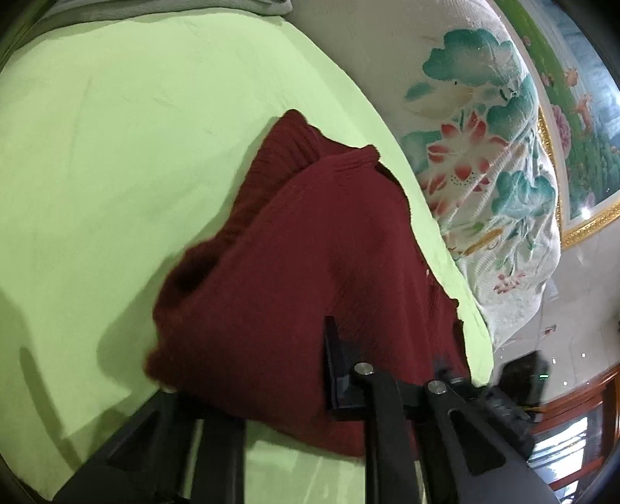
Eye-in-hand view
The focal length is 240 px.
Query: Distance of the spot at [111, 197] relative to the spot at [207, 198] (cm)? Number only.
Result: 5.2
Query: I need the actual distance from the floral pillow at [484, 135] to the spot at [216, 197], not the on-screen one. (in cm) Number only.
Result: 44.9
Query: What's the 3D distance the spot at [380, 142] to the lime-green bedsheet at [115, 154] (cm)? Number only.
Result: 33.7
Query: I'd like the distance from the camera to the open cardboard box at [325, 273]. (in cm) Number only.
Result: not in this picture
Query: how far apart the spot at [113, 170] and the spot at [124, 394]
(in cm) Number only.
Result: 9.7
